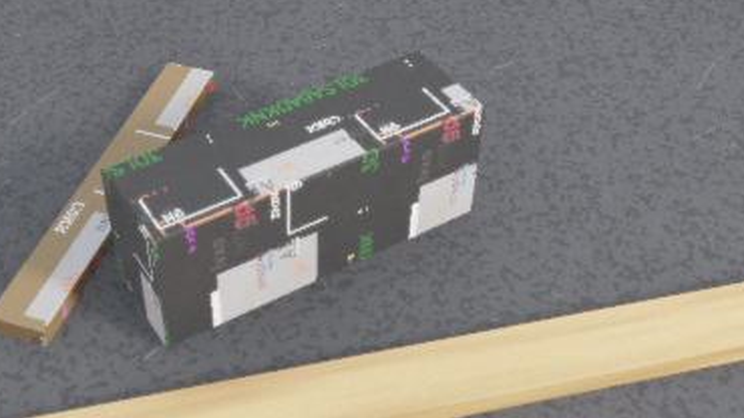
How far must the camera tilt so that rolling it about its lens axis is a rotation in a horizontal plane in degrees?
46
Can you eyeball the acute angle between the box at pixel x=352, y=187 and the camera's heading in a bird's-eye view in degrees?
54
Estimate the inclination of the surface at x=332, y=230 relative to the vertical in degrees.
0
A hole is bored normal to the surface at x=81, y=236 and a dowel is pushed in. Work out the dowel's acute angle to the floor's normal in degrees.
0
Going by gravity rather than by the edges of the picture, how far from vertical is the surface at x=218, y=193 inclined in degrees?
90
